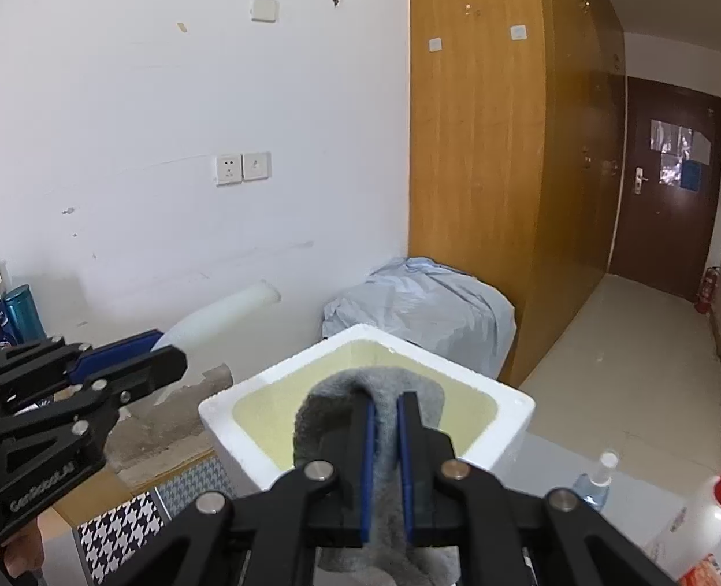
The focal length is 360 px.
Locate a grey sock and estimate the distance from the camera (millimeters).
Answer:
(378, 396), 109 millimeters

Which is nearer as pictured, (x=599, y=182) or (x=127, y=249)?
(x=127, y=249)

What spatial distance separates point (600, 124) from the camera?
157.3 centimetres

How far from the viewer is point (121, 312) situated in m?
0.832

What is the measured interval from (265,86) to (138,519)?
1092 mm

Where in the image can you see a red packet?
(703, 580)

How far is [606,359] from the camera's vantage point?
1.694 m

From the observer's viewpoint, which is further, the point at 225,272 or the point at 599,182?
the point at 599,182

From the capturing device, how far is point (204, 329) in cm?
16.9

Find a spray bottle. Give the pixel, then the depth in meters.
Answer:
[595, 486], 0.201 meters

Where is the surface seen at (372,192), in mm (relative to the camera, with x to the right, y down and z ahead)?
(46, -397, 1357)

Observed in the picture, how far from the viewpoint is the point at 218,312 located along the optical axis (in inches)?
6.93

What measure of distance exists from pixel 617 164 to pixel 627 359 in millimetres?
1761

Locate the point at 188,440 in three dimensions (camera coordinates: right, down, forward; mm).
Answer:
(-615, 506, 1066)

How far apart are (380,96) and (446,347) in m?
0.965

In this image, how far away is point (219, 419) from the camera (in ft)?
0.710

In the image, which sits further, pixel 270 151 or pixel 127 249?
pixel 270 151

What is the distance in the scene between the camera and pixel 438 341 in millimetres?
1052

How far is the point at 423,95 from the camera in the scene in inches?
50.38

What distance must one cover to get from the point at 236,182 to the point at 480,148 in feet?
2.840
